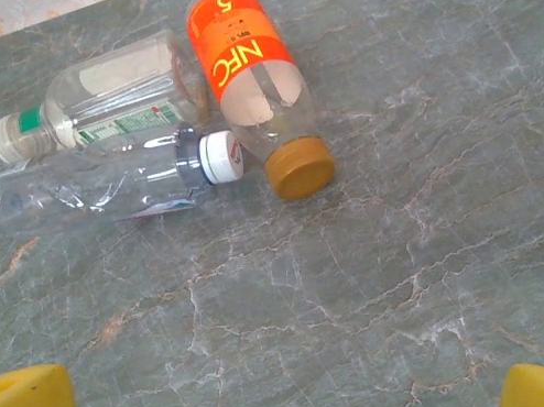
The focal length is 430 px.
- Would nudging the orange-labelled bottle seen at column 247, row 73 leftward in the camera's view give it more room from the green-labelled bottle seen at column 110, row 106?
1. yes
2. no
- 2
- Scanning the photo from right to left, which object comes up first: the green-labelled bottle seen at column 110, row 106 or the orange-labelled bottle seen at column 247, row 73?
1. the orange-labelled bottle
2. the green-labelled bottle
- 1
